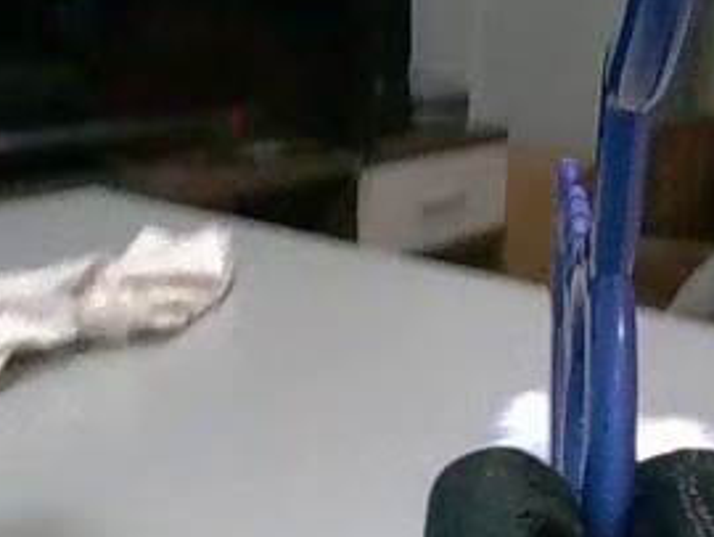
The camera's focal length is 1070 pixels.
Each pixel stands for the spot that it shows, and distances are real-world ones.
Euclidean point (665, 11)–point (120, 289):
73 cm
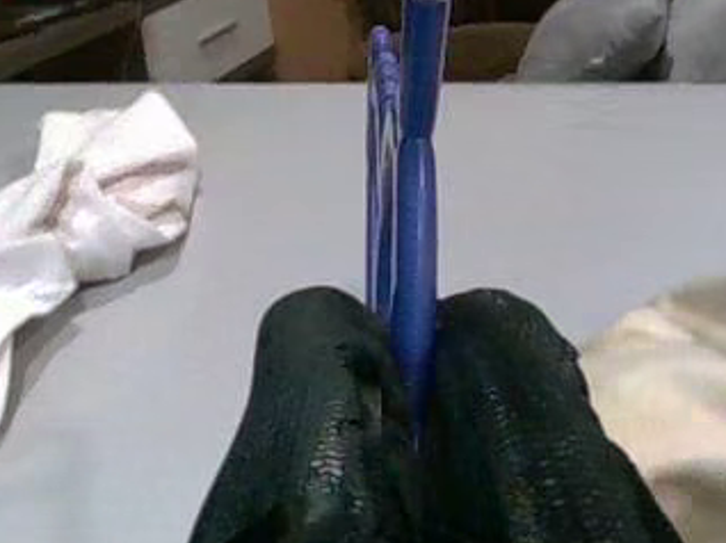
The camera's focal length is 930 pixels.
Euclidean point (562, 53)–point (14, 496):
111 cm
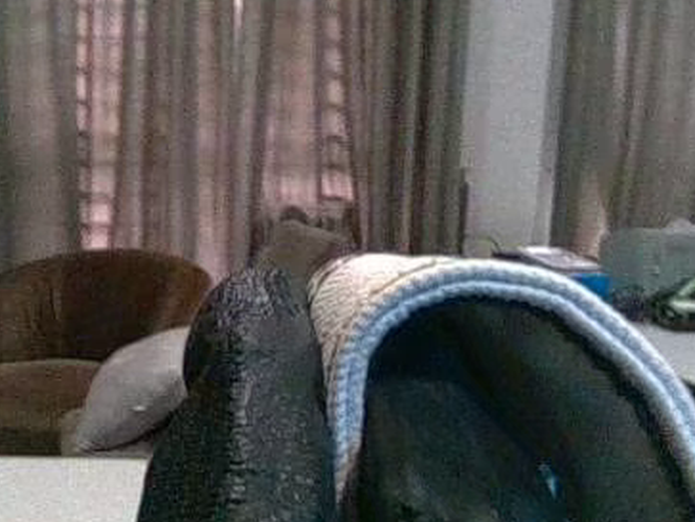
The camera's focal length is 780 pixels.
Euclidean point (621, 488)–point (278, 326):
3 cm
